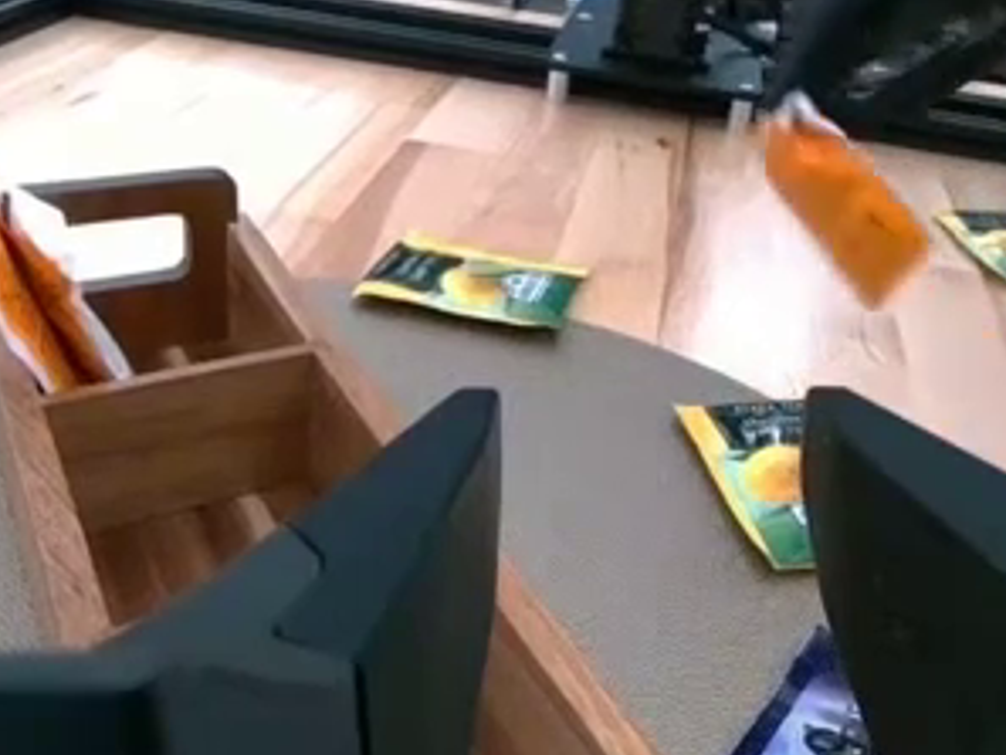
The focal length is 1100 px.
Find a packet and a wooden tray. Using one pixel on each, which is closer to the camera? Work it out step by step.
Packet: at (455, 279), depth ≈ 41.3 cm
Wooden tray: at (160, 462), depth ≈ 26.1 cm
Depths: 26.1 < 41.3
Answer: wooden tray
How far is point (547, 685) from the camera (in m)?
0.186
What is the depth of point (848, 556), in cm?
9.2
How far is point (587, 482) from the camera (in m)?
0.317
